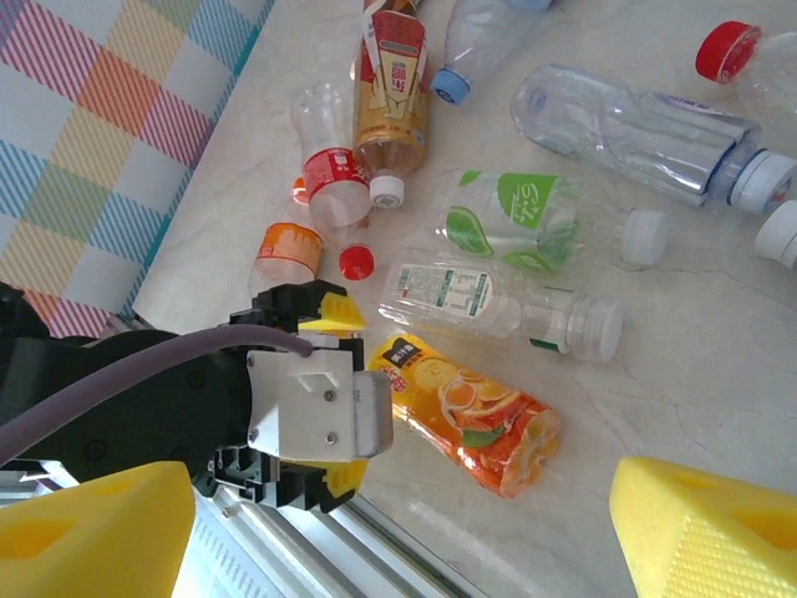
[request] Judging by the camera view, is the white cap at pixel (762, 186) within 20 inches of the gripper's fingertips, straight-line? Format: JSON
[reply] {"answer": true}
[request] In this wrist photo, which way must the red cap at pixel (726, 50) be shifted sideways to sit at the horizontal centre? Format: JSON
[reply] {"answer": "left"}
[request] is the red cap at pixel (726, 50) down or up from the white cap at pixel (762, 186) in the photo? one word answer
Format: JSON
[reply] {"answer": "up"}
